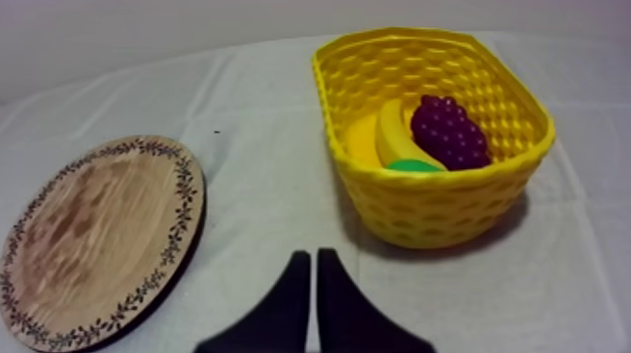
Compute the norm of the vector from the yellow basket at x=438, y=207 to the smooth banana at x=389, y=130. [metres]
Somewhere around 0.139 metres.
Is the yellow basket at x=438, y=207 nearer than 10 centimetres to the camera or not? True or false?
False.
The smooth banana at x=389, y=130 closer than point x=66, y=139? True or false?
True.
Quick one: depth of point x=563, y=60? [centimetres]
Approximately 49.2 centimetres.
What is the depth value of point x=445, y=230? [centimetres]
I'd estimate 26.5 centimetres.
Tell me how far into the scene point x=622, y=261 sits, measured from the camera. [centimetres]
Maybe 25.2 centimetres.
